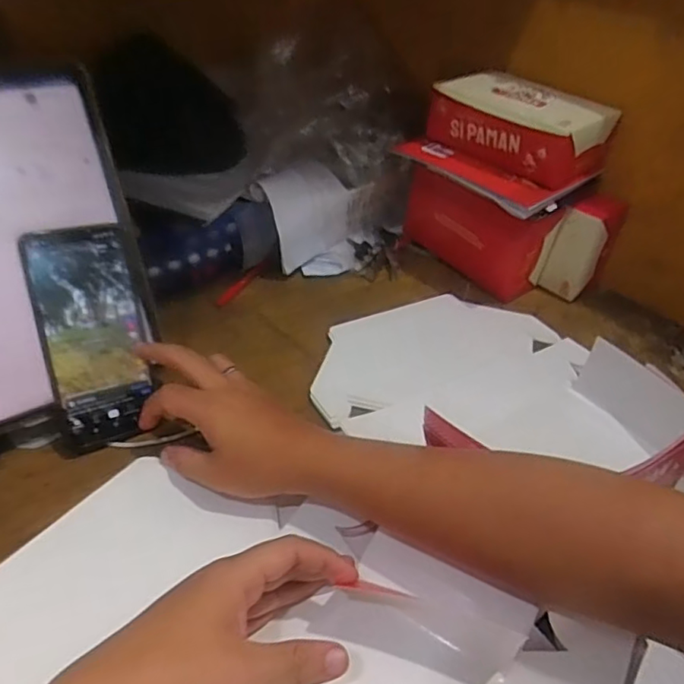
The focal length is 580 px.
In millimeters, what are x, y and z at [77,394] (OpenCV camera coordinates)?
(-210, 41, 463)

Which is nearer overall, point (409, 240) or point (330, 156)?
point (330, 156)

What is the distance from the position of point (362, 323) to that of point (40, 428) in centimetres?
32.7

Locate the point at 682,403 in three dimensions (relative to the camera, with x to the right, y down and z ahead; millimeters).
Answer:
(275, 50, 471)

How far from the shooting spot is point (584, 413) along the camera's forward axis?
55.2cm

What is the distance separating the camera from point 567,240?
670 millimetres

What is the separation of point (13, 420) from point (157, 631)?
0.265m

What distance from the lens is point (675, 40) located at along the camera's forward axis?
0.590m

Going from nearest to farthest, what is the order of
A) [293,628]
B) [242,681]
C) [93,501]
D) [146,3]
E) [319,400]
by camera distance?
[242,681]
[293,628]
[93,501]
[319,400]
[146,3]

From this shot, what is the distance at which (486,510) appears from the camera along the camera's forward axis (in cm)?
35.0

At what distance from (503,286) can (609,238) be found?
127 millimetres

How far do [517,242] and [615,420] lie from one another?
22.5 centimetres

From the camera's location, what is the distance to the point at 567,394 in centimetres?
57.2

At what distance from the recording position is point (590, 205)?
656 mm

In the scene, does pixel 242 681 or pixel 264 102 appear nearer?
pixel 242 681

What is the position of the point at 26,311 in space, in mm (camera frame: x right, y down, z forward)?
(-248, -24, 458)

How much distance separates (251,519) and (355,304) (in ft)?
1.063

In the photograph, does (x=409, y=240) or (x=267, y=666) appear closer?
(x=267, y=666)

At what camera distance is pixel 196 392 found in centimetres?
43.0

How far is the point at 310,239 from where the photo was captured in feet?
2.278

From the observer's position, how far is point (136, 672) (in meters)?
0.259

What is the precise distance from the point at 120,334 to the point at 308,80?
416 millimetres

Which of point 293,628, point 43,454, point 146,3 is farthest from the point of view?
point 146,3
